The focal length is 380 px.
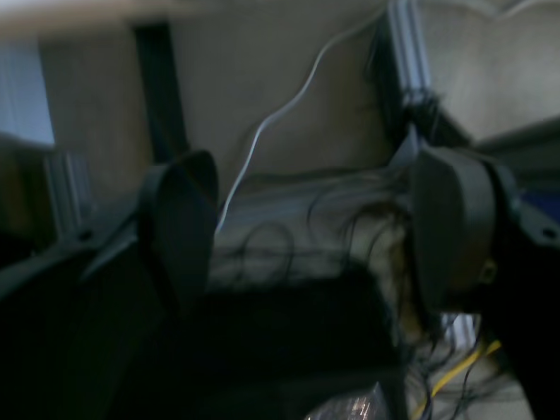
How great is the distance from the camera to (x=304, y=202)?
0.829 m

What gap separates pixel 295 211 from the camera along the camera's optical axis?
0.834m

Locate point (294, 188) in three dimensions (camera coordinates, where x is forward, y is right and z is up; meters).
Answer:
(0.832, 0.035, 0.047)

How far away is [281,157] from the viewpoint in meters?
0.833

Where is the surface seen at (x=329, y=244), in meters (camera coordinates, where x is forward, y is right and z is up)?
(0.823, 0.109, -0.074)

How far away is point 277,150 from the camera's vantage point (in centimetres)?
83.4

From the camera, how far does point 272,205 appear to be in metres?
0.844

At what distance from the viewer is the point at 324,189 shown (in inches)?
32.21

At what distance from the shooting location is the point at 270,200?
2.772 ft

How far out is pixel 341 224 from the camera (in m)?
0.814

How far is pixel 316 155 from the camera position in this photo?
81.7cm
